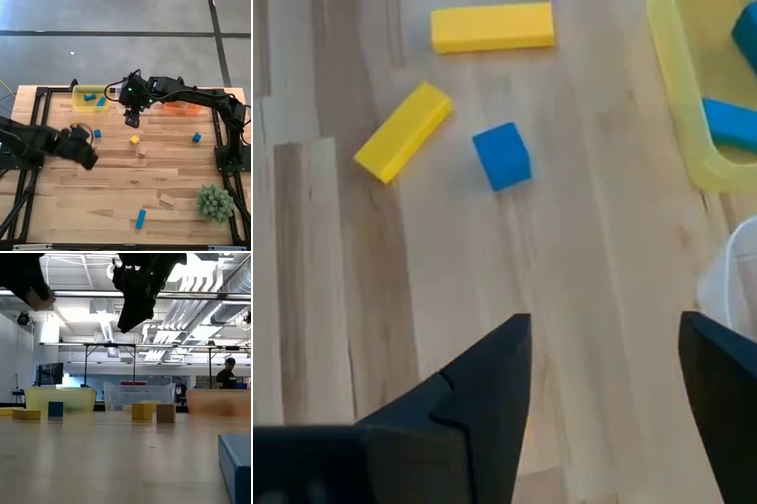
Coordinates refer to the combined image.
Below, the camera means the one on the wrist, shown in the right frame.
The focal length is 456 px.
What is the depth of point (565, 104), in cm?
34.2
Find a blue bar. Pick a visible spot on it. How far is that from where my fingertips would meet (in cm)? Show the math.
Where the fingertips would meet: at (613, 330), depth: about 10.9 cm
Blue bar: at (749, 126), depth: about 32.4 cm
Ahead = object depth - fingertip depth = 32.4 - 10.9 = 21.5 cm
Right of the fingertips: about 11.8 cm
Down from the fingertips: about -10.9 cm
Distance = sqrt(ahead^2 + right^2 + down^2) = sqrt(21.5^2 + 11.8^2 + (-10.9)^2) = 26.8 cm
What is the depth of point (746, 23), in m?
0.338
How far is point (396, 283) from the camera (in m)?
0.308
